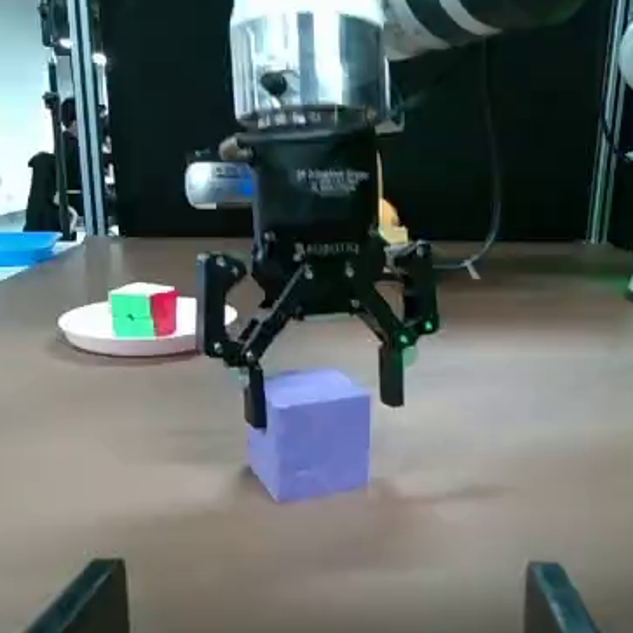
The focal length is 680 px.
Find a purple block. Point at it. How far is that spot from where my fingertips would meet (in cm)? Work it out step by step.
Where the fingertips would meet: pixel (329, 571), depth ≈ 15.6 cm
Purple block: pixel (311, 454), depth ≈ 39.7 cm
Forward = object depth − fingertip depth = 39.7 − 15.6 = 24.1 cm
Right of the fingertips ≈ -2.4 cm
Down from the fingertips ≈ 1.0 cm
Total distance = √(forward² + right² + down²) = √(24.1² + (-2.4)² + 1.0²) = 24.2 cm
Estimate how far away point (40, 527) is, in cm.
36.6
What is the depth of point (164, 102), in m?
1.446
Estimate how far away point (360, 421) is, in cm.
40.5
